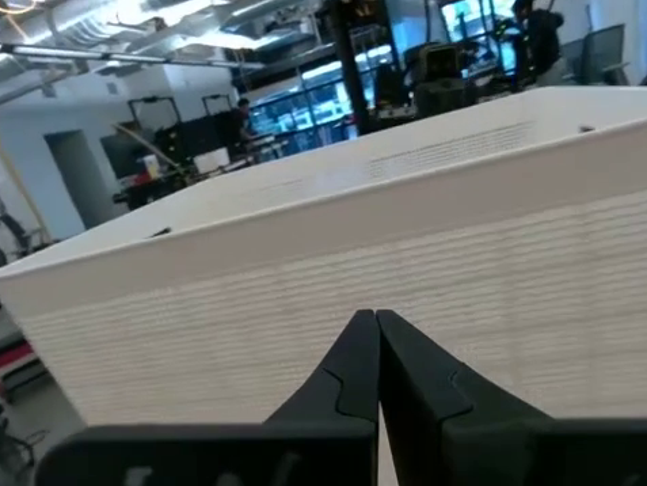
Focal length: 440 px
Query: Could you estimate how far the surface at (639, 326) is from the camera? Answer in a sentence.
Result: The depth is 6.9 in.
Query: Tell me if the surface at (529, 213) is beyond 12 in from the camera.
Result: No
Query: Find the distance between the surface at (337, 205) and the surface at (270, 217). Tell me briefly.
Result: Looks like 1.2 in.
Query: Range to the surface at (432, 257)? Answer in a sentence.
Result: The camera is 7.1 in from the surface at (432, 257).
